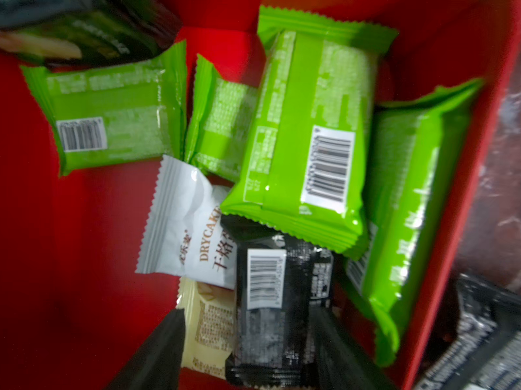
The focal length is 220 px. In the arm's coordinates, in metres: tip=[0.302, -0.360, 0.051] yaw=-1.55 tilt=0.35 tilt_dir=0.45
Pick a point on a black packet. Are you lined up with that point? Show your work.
Black packet: at (284, 266)
Spot straight below the gripper: (248, 314)
Error right in the image ≈ 0.015 m
Error up in the image ≈ 0.023 m
Image right, in the arm's axes = (cos(yaw), sin(yaw)) = (cos(-1.55), sin(-1.55)) = (0.021, -1.000)
Image up, in the arm's axes = (-sin(yaw), cos(yaw)) = (1.000, 0.021)
Move = error right · image right + error up · image up = 0.015 · (0.021, -1.000) + 0.023 · (1.000, 0.021) = (0.023, -0.015) m
New position = tip + move = (0.302, -0.360) + (0.023, -0.015) = (0.325, -0.375) m
Length of the move = √(0.023² + (-0.015)²) = 0.027 m
Lined up (within 0.02 m)? 0.027 ≥ 0.02, so no
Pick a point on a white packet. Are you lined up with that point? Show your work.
White packet: at (188, 247)
Spot straight below the gripper: (248, 314)
Error right in the image ≈ -0.030 m
Error up in the image ≈ 0.025 m
Image right, in the arm's axes = (cos(yaw), sin(yaw)) = (cos(-1.55), sin(-1.55)) = (0.021, -1.000)
Image up, in the arm's axes = (-sin(yaw), cos(yaw)) = (1.000, 0.021)
Move = error right · image right + error up · image up = -0.030 · (0.021, -1.000) + 0.025 · (1.000, 0.021) = (0.024, 0.031) m
New position = tip + move = (0.302, -0.360) + (0.024, 0.031) = (0.326, -0.329) m
Length of the move = √(0.024² + 0.031²) = 0.039 m
Lined up (within 0.02 m)? 0.039 ≥ 0.02, so no
